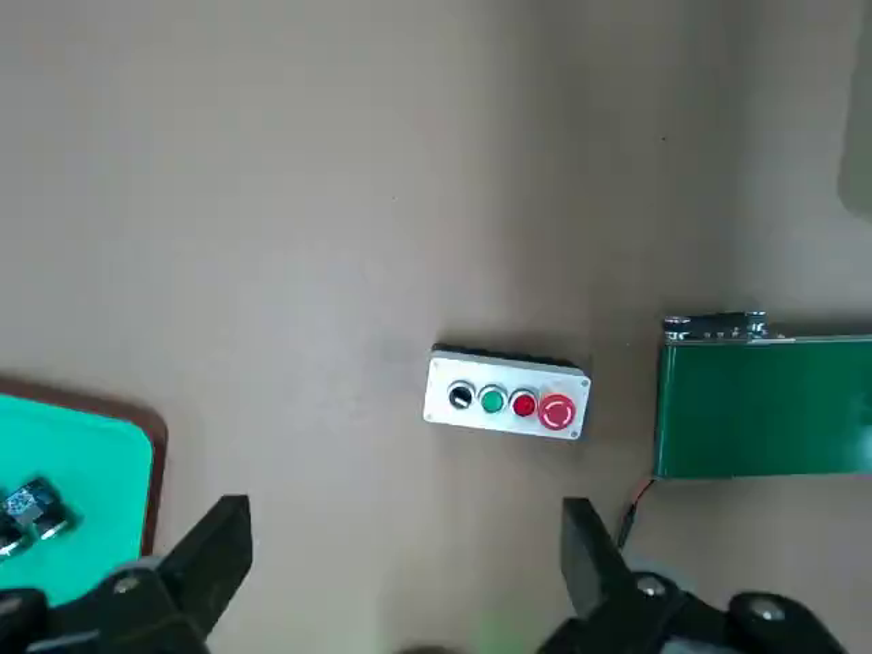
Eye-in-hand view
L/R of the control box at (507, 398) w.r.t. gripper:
right
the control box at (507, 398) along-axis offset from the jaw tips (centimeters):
39.4
